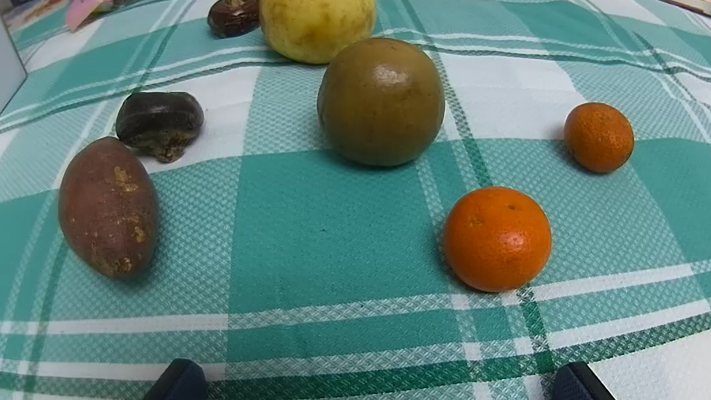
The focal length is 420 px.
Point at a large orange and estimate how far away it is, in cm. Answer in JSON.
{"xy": [496, 242], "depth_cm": 11.4}
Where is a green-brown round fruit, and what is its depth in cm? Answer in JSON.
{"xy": [382, 97], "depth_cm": 13.3}
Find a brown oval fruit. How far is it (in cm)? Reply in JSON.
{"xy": [106, 193], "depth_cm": 11.2}
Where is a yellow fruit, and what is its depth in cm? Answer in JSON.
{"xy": [318, 8], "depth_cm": 17.6}
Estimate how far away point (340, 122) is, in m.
0.140
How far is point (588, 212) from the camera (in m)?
0.146
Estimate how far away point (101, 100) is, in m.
0.206
